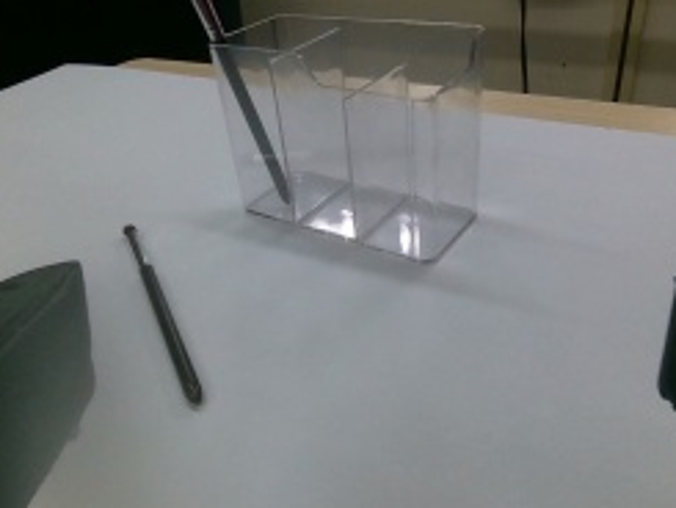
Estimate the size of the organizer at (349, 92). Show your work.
Real span ≈ 13.1 cm
Edge pixels: (231, 135), (479, 141)
Apparent span = √((479 − 231)² + (141 − 135)²) = 248 px
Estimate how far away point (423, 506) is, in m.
0.187
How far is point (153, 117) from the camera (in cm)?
51.6
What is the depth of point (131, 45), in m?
1.184
